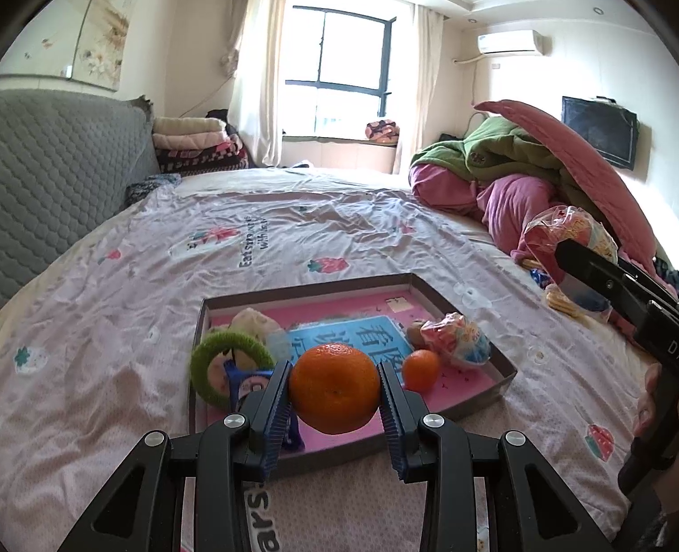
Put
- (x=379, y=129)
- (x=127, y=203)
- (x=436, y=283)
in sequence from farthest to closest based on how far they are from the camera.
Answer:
(x=379, y=129)
(x=127, y=203)
(x=436, y=283)

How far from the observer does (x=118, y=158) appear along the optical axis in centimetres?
86.3

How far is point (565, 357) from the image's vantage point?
0.287 m

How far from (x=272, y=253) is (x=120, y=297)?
11.34 inches

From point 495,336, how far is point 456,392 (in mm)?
135

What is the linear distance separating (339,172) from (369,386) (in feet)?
5.336

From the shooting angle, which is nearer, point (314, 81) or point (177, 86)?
point (177, 86)

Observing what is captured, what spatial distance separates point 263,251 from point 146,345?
0.296m

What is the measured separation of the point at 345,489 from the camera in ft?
0.515

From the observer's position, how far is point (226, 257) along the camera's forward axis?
47.6 centimetres

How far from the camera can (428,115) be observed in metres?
2.674

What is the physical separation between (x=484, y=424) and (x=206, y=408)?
25.9cm

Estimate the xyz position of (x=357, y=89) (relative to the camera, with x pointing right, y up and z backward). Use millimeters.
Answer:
(236, 2469, -3021)

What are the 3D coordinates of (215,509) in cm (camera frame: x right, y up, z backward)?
(-2.7, -5.0, -3.9)

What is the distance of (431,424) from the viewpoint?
7.2 centimetres

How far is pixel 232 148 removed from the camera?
5.404ft

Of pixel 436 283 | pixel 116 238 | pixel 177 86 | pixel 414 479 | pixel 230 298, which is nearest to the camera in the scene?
pixel 414 479

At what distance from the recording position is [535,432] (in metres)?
0.188

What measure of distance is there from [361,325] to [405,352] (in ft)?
0.217

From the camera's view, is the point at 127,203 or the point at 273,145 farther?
the point at 273,145

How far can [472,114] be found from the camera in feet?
9.099

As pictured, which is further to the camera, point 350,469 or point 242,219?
point 242,219

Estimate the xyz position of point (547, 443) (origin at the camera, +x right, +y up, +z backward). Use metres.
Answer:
(0.205, -0.157, -0.173)
